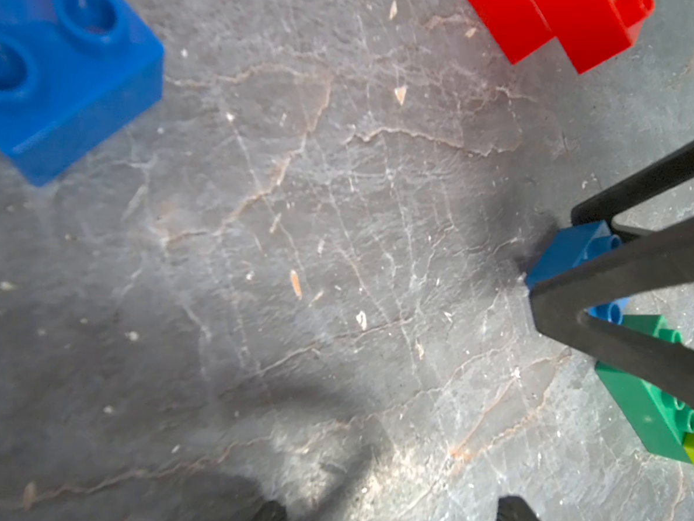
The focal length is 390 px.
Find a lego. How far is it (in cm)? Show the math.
Pixel: (585, 3)
Edge pixels: (480, 17), (646, 17)
Size in the image = 646 - 480 = 166 px
Actual size: about 5.3 cm
Distance from the camera = focal length * actual size / size in the image = 390 * 5.3 / 166 = 12.5 cm
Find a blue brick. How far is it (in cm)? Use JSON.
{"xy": [581, 242], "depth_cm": 14.4}
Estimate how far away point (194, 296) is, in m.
0.091
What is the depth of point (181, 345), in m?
0.089
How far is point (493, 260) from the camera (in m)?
0.143
